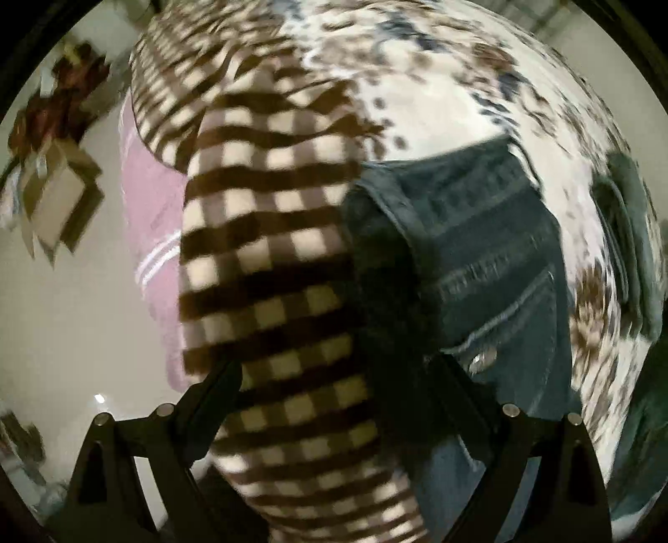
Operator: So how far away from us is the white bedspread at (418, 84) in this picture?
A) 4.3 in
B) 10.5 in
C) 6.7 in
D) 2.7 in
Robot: C
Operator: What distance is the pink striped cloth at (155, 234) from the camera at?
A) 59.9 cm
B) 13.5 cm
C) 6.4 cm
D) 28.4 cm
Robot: B
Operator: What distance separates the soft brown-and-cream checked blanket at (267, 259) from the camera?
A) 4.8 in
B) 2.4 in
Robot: A
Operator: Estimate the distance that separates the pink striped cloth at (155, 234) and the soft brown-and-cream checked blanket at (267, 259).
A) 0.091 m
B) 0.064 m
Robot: A
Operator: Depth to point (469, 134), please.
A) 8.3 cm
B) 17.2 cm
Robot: B
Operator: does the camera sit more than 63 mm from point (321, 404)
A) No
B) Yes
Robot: B
